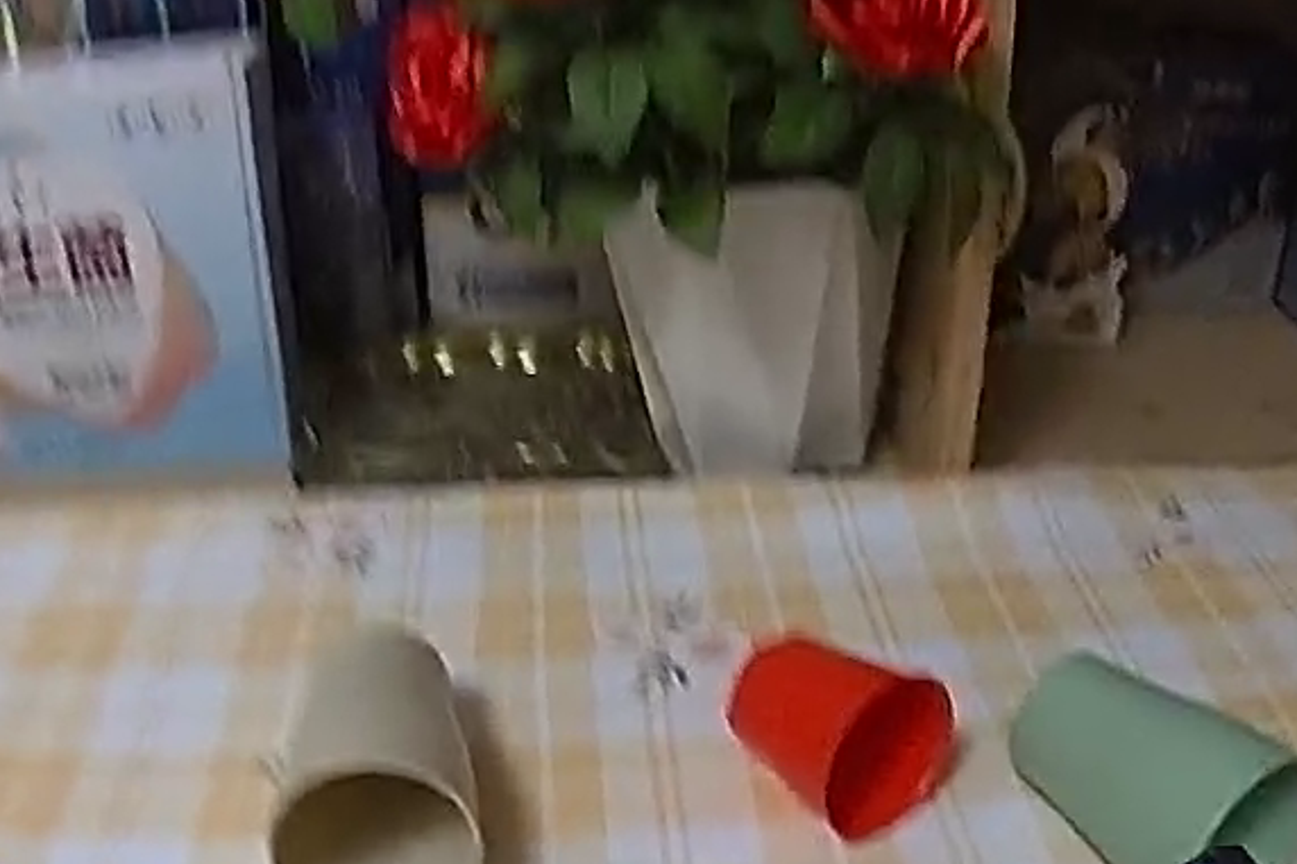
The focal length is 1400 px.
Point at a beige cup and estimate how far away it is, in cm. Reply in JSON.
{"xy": [373, 824], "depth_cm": 48.9}
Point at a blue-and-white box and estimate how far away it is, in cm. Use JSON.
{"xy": [46, 252], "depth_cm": 73.0}
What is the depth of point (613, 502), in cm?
71.1
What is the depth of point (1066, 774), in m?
0.48
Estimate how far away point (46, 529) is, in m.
0.69
